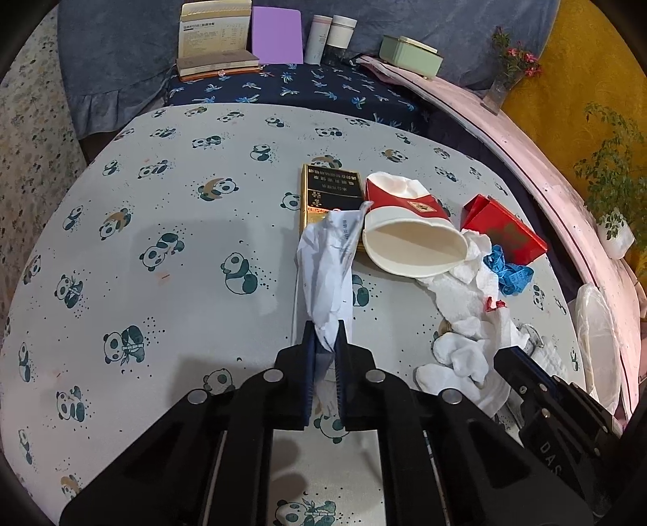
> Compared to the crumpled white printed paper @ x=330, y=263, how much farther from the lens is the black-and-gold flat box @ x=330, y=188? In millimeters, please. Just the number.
80
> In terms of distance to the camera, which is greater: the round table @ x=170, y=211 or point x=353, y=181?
point x=353, y=181
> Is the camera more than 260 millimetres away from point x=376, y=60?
yes
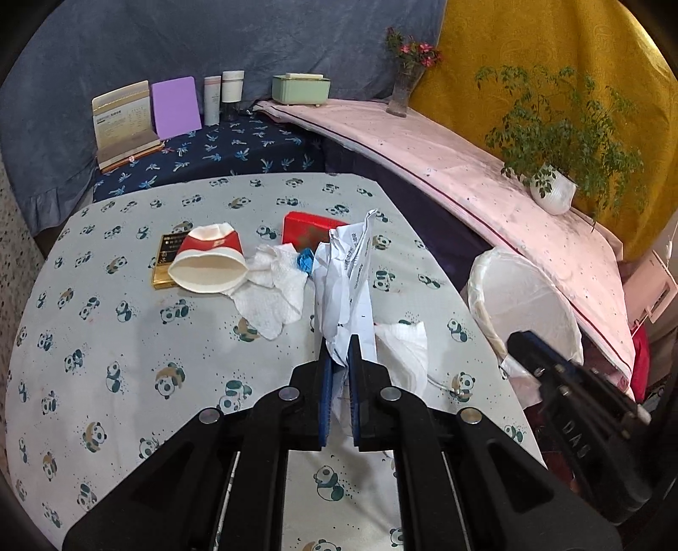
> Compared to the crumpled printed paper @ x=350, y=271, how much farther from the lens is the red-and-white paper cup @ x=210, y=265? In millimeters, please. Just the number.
120
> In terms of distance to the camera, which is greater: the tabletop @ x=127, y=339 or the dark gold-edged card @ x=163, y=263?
dark gold-edged card
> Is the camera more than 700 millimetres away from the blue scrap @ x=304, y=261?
no
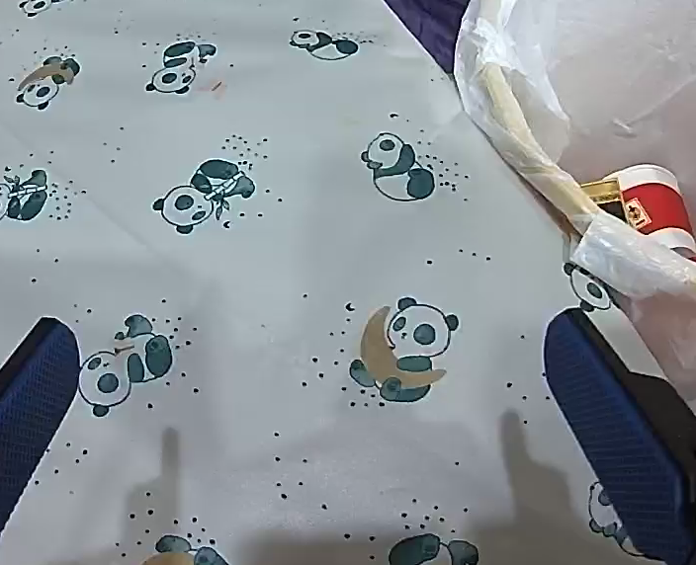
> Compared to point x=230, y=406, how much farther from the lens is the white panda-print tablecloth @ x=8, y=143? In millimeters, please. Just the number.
48
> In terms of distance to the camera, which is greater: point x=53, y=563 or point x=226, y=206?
point x=226, y=206
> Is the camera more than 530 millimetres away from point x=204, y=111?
no
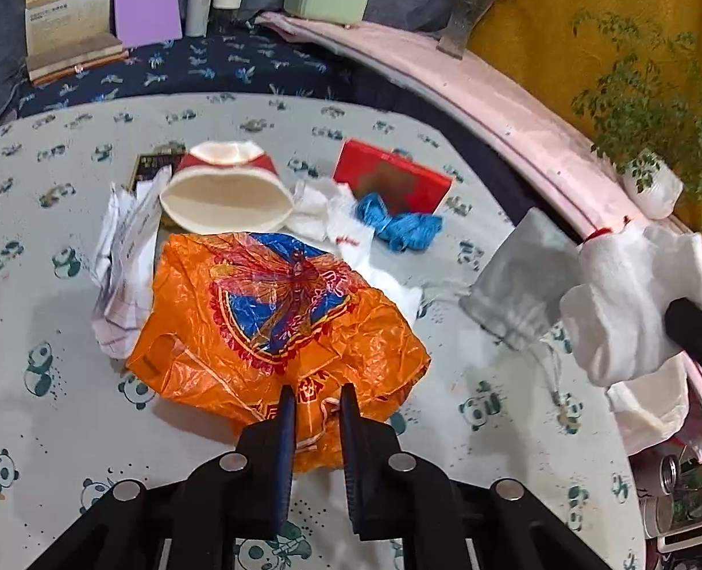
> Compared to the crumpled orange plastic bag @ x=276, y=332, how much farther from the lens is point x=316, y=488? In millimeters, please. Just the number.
27
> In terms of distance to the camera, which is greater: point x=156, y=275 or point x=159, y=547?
point x=156, y=275
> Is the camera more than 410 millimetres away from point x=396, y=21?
yes
